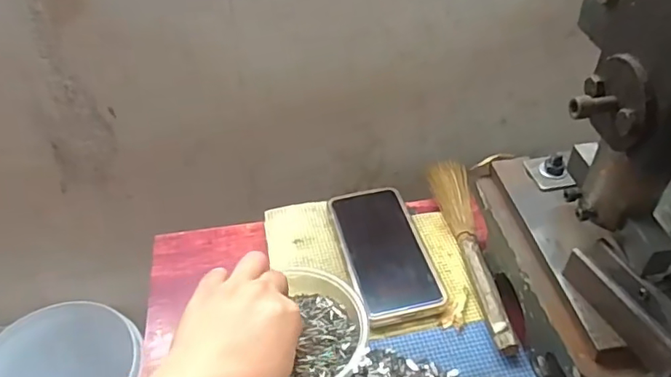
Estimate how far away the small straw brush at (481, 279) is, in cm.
50.4
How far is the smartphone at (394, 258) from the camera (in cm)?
50.5
